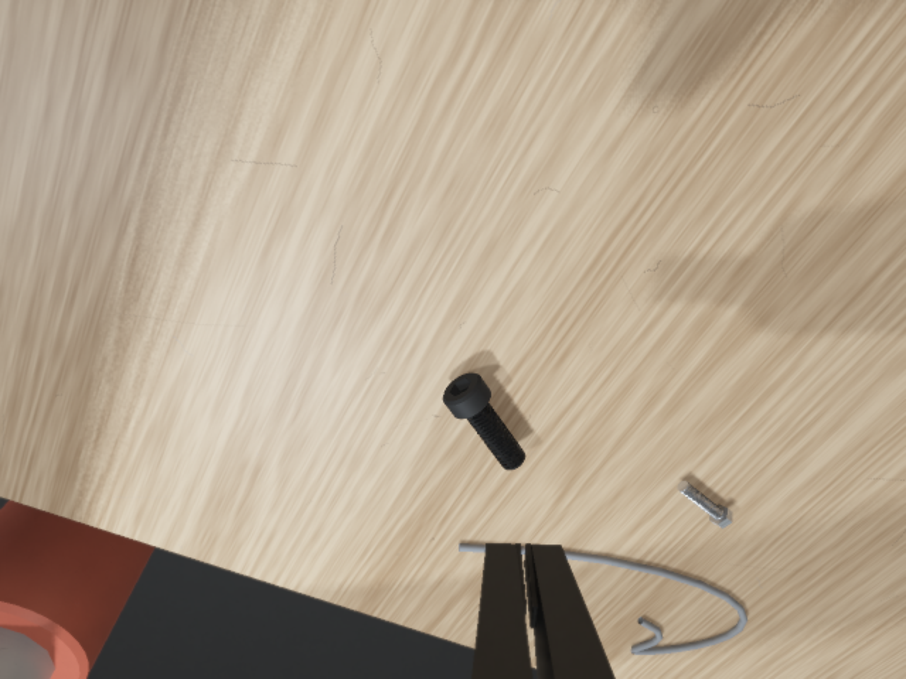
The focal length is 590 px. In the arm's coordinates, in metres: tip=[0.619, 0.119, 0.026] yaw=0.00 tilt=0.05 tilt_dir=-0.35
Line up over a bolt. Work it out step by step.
Bolt: pixel (483, 418)
Going straight down, the gripper lands at: (486, 318)
Gap right in the image ≈ -0.001 m
Gap up in the image ≈ -0.038 m
Image right, in the arm's axes = (cos(yaw), sin(yaw)) = (cos(0.00), sin(0.00)) = (1.000, 0.000)
Image up, in the arm's axes = (-sin(yaw), cos(yaw)) = (0.000, 1.000)
Move = gap right · image right + gap up · image up = -0.001 · (1.000, 0.000) + (-0.038) · (0.000, 1.000) = (-0.001, -0.038) m
Goal = tip + move = (0.619, 0.119) + (-0.001, -0.038) = (0.618, 0.081) m
Length of the move = √((-0.001)² + (-0.038)²) = 0.038 m
Lined up before the move (within 0.02 m)? 0.038 ≥ 0.02, so no
